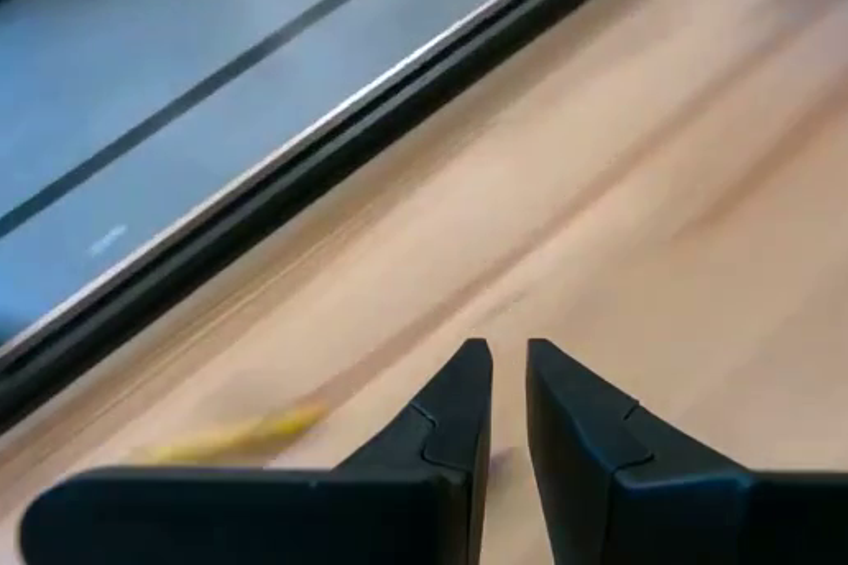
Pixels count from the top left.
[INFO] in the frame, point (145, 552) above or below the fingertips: Below.
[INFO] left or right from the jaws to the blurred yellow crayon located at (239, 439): Left.
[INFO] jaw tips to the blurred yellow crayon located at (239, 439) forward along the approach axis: 0.089 m.
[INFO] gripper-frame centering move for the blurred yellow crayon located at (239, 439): Left 0.105 m, down 0.087 m.
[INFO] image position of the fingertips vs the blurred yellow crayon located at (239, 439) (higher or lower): Higher.
